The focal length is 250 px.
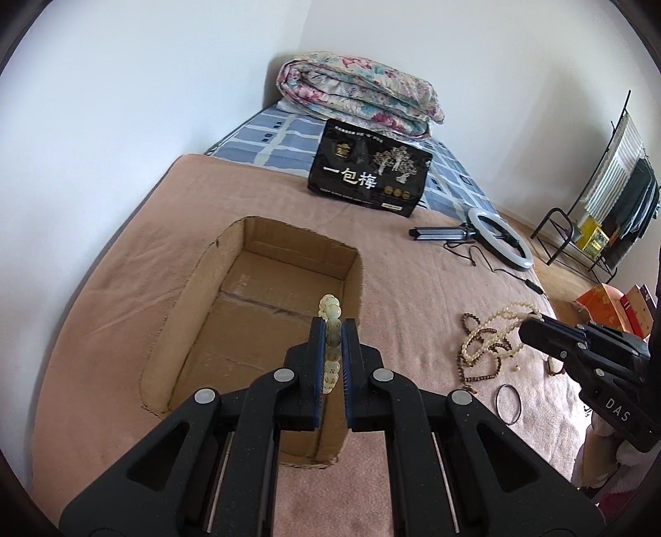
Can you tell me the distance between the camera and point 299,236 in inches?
12.90

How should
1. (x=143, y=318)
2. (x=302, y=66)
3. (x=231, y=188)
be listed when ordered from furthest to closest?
(x=302, y=66) > (x=231, y=188) > (x=143, y=318)

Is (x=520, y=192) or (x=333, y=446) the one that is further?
(x=520, y=192)

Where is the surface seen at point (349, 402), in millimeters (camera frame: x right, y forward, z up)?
(6, 69, -43)

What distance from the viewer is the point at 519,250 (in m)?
0.631

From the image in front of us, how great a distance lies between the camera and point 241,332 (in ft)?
0.870

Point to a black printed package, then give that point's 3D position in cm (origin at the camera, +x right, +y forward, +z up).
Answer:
(370,180), at (7.8, 48.8, 16.0)

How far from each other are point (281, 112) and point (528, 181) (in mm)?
1885

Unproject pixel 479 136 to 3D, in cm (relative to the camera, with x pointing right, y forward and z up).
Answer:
(100.9, 137.3, 84.6)

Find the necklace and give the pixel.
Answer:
(492,331)

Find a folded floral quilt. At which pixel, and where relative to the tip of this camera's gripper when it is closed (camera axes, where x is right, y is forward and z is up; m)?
[360, 95], offset (0.120, 0.774, 0.727)

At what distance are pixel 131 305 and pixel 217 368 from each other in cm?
14.1

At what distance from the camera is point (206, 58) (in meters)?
0.382

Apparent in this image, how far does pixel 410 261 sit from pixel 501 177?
1.724 metres

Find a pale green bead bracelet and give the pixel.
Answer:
[331,331]

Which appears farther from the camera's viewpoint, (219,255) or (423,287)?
(423,287)

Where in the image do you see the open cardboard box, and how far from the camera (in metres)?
(186,298), 0.222 metres

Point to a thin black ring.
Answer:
[508,403]

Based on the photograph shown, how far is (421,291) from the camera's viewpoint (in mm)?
393

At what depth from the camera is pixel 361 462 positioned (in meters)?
0.200

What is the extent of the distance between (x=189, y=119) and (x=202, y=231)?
302 millimetres

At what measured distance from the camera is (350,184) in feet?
1.591

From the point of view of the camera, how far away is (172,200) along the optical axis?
0.378 meters
